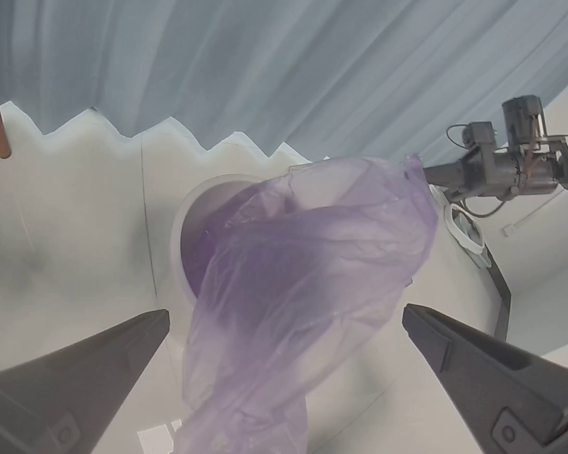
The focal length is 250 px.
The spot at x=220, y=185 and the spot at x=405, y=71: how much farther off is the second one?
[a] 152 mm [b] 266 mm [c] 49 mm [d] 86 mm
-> [b]
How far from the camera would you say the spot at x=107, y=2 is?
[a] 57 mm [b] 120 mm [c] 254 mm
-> [c]
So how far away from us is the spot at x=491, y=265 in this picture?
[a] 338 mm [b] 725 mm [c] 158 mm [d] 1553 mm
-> [d]
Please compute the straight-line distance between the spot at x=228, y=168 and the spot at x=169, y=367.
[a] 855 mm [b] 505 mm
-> [b]
